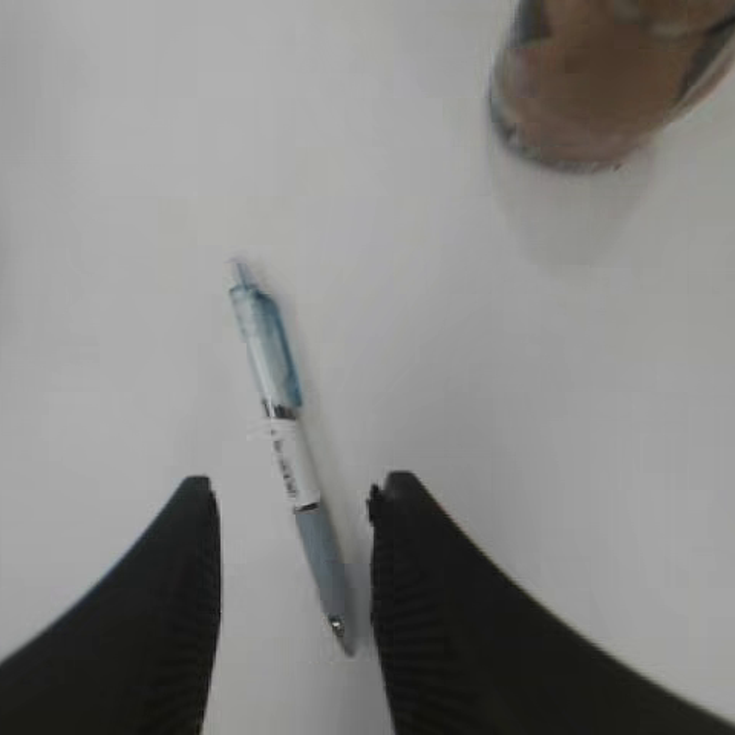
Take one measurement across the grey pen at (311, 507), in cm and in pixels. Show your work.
Real span ≈ 14.7 cm
Edges: (244, 265), (352, 653)
Apparent span = √((352 − 244)² + (653 − 265)²) = 403 px
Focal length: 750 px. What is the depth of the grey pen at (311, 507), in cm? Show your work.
Depth = focal length × real span ÷ apparent span = 750 × 14.7 ÷ 403 = 27.4 cm
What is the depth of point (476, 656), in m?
0.07
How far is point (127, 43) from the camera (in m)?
0.30
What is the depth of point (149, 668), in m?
0.07
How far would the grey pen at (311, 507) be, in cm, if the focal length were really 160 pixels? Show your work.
Depth = focal length × real span ÷ apparent span = 160 × 14.7 ÷ 403 = 5.8 cm
